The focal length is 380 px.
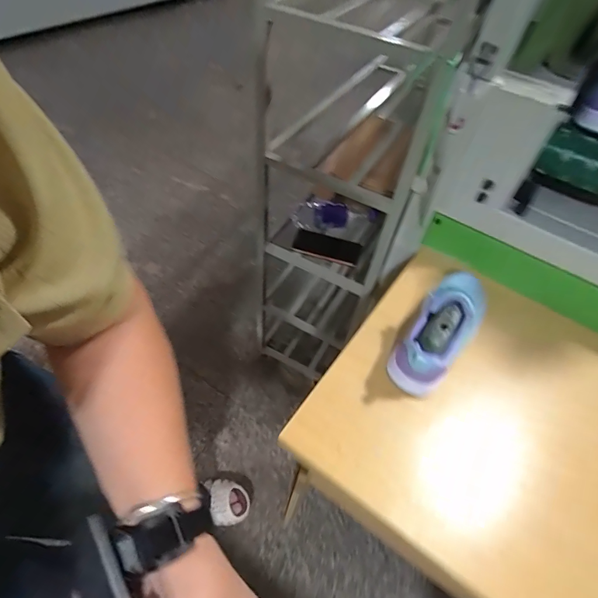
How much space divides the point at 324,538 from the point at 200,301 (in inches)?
40.21

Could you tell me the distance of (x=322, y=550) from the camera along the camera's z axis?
41.55 inches

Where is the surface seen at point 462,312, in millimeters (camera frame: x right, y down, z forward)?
(224, 18, 519)

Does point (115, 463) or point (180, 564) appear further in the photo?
point (115, 463)

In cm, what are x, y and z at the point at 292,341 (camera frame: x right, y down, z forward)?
(-2.3, 15.8, 141.1)

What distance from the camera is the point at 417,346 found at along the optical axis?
49.4 centimetres

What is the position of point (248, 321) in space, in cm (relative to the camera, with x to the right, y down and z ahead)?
(-20.2, 9.0, 151.1)

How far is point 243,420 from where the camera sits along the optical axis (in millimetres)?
1276

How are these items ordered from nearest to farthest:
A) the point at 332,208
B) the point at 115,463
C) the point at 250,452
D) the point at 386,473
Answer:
the point at 115,463 < the point at 386,473 < the point at 332,208 < the point at 250,452

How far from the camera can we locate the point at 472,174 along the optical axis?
1.975 ft

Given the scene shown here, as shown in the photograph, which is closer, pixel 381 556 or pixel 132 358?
pixel 132 358

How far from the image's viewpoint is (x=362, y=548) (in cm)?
105.1

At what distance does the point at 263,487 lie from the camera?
1146 millimetres

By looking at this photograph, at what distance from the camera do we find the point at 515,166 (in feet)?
1.851

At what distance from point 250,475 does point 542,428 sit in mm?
881

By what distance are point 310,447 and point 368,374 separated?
135 mm

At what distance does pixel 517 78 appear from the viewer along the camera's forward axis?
53.6 centimetres

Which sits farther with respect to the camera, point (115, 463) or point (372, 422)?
point (372, 422)

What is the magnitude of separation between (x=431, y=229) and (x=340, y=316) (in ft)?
1.804

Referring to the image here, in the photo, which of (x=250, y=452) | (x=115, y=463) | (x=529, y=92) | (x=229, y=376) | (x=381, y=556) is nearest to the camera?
(x=115, y=463)

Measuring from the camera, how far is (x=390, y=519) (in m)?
0.437

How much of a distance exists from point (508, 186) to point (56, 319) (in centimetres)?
61.6

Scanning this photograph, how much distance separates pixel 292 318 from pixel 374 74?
77.5 cm
